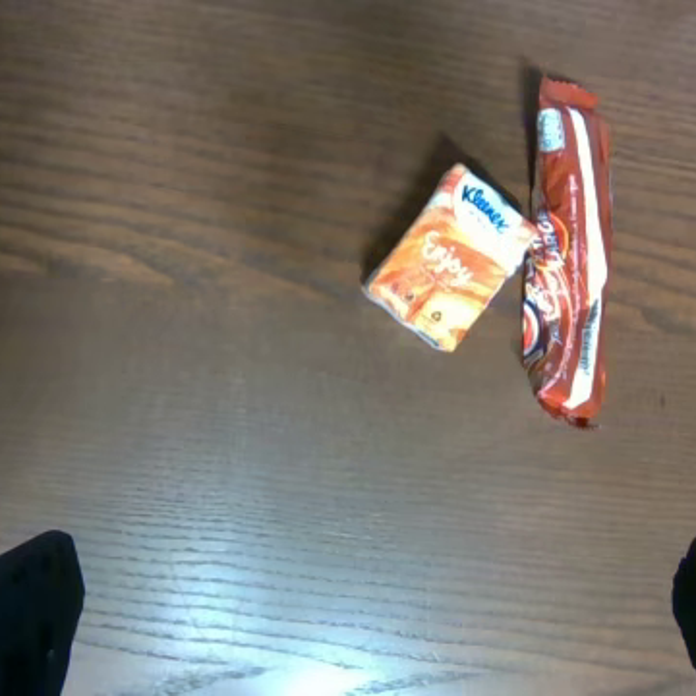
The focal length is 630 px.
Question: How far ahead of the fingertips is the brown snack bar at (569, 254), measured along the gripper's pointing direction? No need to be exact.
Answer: 22 centimeters.

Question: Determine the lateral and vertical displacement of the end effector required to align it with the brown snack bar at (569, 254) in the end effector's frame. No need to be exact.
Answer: Right: 9 centimeters, then down: 2 centimeters.

